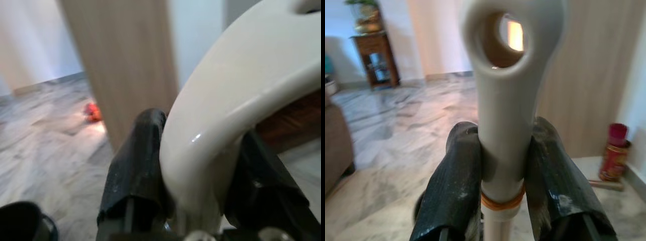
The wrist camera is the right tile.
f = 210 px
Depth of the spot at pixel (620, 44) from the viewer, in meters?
0.922 meters

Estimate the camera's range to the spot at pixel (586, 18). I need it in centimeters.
88.0 centimeters

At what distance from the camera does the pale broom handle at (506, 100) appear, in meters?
0.065 meters

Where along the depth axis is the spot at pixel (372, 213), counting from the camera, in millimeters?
1019 millimeters

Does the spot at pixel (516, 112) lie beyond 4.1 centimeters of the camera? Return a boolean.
true

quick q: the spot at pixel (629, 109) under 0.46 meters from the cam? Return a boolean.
false

